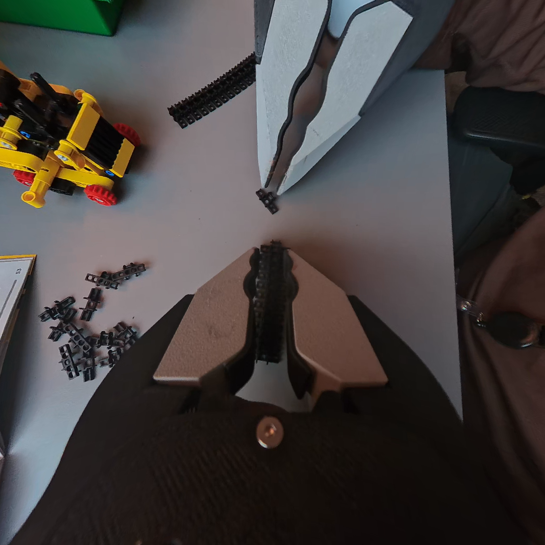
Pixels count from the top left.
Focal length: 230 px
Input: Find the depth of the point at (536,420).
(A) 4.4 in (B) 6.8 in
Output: (B) 6.8 in
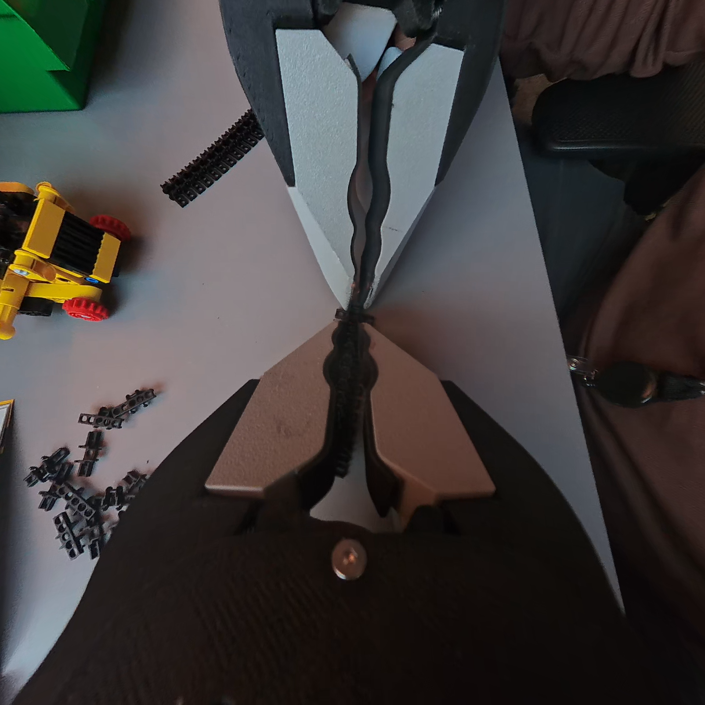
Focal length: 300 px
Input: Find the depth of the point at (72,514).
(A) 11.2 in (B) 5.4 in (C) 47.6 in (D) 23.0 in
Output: (B) 5.4 in
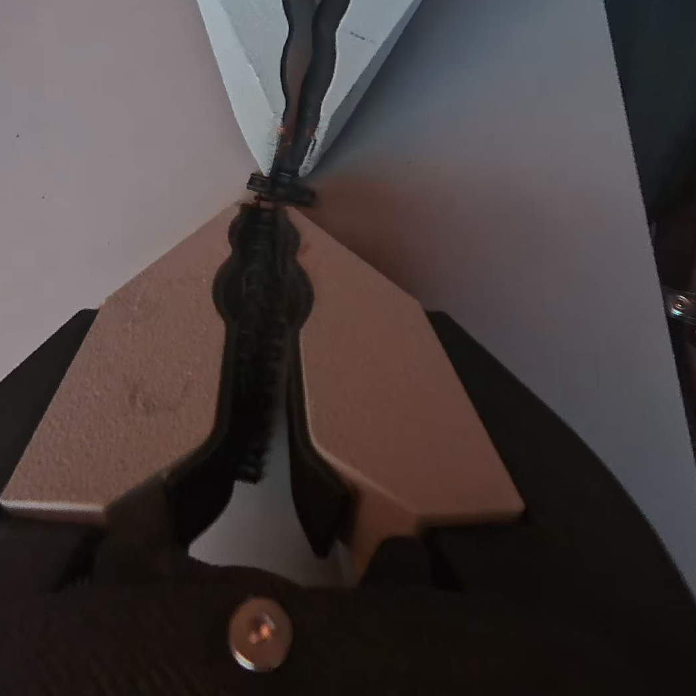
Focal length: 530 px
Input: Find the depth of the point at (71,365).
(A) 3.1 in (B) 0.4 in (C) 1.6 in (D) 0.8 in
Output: (A) 3.1 in
